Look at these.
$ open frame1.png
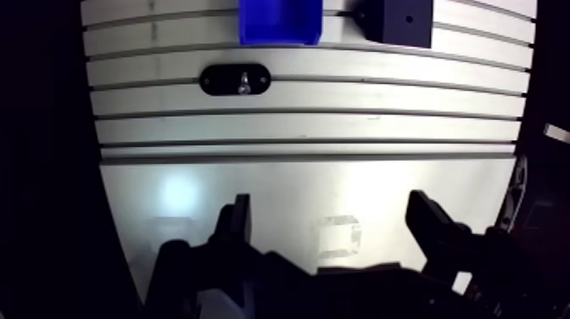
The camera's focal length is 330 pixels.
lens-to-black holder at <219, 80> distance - 456 millimeters
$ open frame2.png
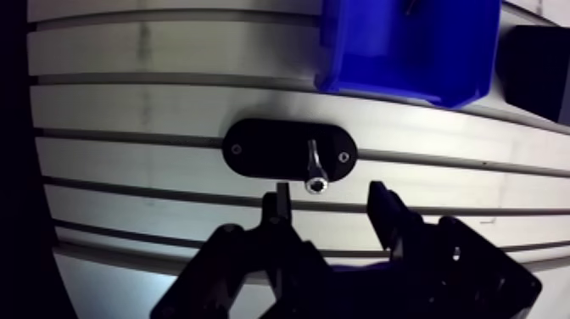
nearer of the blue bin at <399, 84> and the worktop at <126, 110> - The blue bin
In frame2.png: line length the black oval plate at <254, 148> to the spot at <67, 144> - 176 millimeters
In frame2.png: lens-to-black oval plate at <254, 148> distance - 244 millimeters
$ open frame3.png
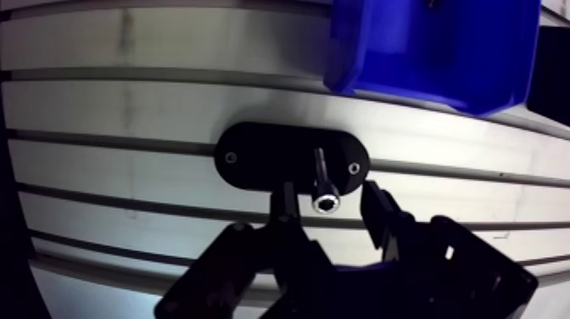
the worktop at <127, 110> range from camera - 208 millimeters
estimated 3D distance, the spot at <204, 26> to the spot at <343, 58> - 94 millimeters
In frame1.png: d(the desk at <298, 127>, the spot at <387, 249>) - 316 millimeters
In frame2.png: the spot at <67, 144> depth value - 256 millimeters
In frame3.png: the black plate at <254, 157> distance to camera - 209 millimeters
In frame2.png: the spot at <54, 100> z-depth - 240 millimeters
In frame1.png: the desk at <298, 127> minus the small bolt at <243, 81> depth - 70 millimeters
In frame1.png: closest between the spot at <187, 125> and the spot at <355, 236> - The spot at <187, 125>
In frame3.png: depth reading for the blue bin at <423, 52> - 193 millimeters
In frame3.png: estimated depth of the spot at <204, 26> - 190 millimeters
